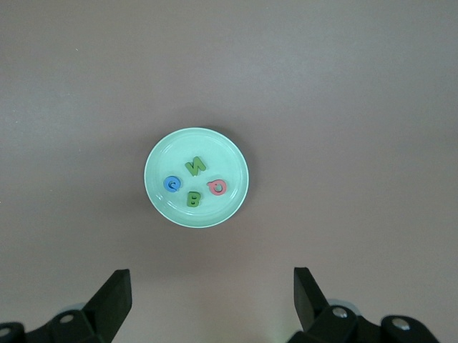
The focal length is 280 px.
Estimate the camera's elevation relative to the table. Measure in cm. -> 52.9 centimeters
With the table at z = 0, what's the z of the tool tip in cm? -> 38.6 centimeters
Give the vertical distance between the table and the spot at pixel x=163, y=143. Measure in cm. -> 1.8 centimeters
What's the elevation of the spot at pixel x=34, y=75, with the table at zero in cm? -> 0.0 centimeters
